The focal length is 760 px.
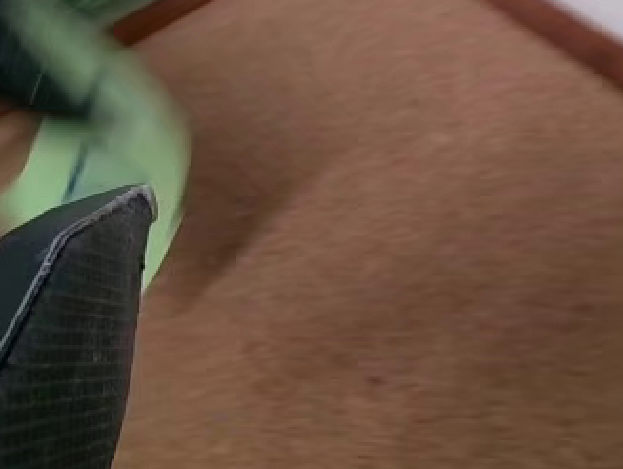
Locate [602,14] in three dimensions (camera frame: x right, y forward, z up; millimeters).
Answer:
(115, 284, 87)

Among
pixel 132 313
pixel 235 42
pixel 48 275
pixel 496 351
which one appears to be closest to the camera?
pixel 48 275

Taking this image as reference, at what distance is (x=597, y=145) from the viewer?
240 millimetres

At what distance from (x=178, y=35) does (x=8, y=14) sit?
5.88 inches

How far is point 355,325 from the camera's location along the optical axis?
0.723 ft

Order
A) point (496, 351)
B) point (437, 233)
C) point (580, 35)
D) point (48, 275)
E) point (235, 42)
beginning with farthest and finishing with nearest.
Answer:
point (235, 42)
point (580, 35)
point (437, 233)
point (496, 351)
point (48, 275)

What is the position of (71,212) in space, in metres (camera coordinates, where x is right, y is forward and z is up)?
(-0.027, 0.085, 0.003)

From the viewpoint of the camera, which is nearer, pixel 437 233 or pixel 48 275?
pixel 48 275

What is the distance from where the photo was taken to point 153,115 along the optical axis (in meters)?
0.179

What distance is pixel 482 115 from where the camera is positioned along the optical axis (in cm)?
25.8

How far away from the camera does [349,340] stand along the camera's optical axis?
0.714 ft

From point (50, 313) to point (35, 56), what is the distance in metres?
0.123

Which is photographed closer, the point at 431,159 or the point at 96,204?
the point at 96,204

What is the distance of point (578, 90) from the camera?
25.6 cm

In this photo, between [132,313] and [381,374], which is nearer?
[132,313]

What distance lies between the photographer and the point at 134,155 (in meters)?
0.182

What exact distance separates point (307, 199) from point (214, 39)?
10.5 cm

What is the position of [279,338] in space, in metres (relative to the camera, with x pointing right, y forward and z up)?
(-0.009, 0.223, -0.030)

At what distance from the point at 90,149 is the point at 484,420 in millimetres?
121

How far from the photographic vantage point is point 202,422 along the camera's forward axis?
212mm

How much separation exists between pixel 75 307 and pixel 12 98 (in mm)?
119

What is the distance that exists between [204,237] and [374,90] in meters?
0.084

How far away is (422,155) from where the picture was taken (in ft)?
0.832
